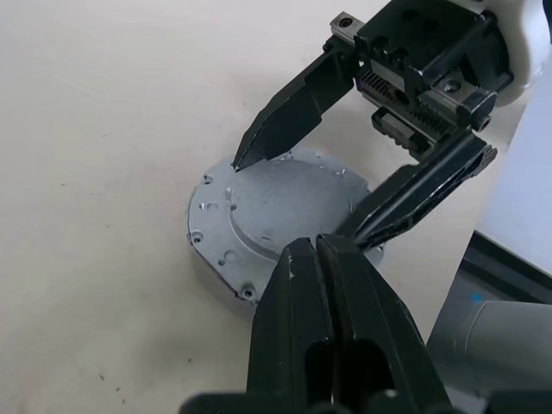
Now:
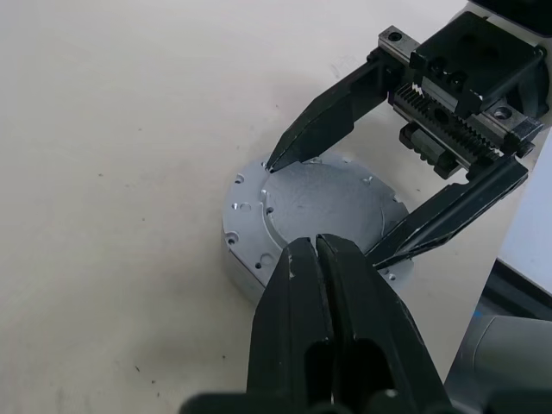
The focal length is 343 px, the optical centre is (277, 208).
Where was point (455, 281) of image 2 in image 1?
[429, 267]
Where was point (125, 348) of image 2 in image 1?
[89, 355]
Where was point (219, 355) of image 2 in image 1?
[186, 357]
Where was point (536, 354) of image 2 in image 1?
[527, 336]
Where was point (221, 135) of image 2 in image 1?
[187, 137]
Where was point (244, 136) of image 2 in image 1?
[211, 136]
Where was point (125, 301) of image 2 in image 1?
[89, 308]
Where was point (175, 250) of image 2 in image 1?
[140, 254]
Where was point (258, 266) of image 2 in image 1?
[221, 262]
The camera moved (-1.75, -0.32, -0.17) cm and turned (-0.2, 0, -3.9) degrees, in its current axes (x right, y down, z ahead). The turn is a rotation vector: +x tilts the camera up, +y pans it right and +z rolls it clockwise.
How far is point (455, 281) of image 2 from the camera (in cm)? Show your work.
Same point in image 1: (429, 267)
Lens distortion: small
With the camera's turn undone = (429, 267) rotated by (0.2, 0, 3.9) degrees = (425, 276)
Disparity in x = 425 - 455 = -30 px
Pixels from centre = 425 - 277 = 148 px
Depth = (focal length × move right - pixels from centre × move ahead) / disparity = (343 × (-1.75) - 148 × (-0.17)) / (-30) = (-600.25 - (-25.16)) / (-30) = -575.09 / (-30) = 19.2 cm
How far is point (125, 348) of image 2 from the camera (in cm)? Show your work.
Same point in image 1: (89, 355)
Lens distortion: small
With the camera's turn undone = (89, 355) rotated by (0.2, 0, 3.9) degrees = (80, 340)
Disparity in x = 80 - 125 = -45 px
Pixels from centre = 80 - 277 = -197 px
Depth = (focal length × move right - pixels from centre × move ahead) / disparity = (343 × (-1.75) - (-197) × (-0.17)) / (-45) = (-600.25 - 33.49) / (-45) = -633.74 / (-45) = 14.1 cm
